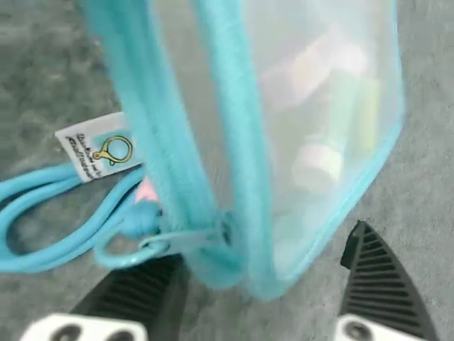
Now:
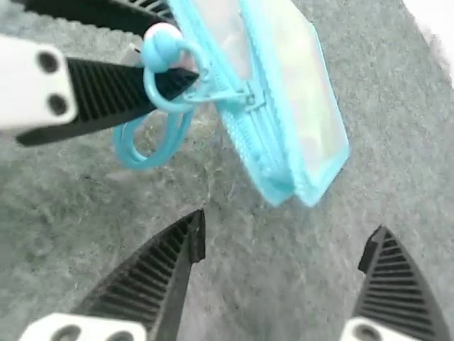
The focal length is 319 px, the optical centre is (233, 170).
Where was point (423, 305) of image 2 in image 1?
on the gripper
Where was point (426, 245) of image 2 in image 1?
[400, 228]
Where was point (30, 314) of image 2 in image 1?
out of view
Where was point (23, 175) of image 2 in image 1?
out of view
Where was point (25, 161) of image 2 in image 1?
out of view
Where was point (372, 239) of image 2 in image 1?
on the gripper
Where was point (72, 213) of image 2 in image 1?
out of view
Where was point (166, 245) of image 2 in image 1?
on the gripper
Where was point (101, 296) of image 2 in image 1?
on the gripper
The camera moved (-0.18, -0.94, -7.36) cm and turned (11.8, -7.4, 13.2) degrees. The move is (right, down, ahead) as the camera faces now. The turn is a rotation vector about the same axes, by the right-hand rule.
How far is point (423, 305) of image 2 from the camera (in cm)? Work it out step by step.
Match in image 1: it moves with the camera, so can't triangulate
Depth by eye ≈ 8.3 cm
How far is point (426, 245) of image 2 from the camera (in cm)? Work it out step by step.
Match in image 1: (400, 228)
Lens distortion: small
With the camera's turn undone = (400, 228) rotated by (-11.8, 7.4, -13.2) degrees = (486, 256)
Shift in x = 486 − 426 = 60 px
Pixels from centre = 486 − 233 = 253 px
Depth = (focal length × move right − pixels from centre × move ahead) / shift = (319 × (-0.18) − 253 × (-7.36)) / 60 = (-57.42 − (-1862.08)) / 60 = 1804.66 / 60 = 30.1 cm
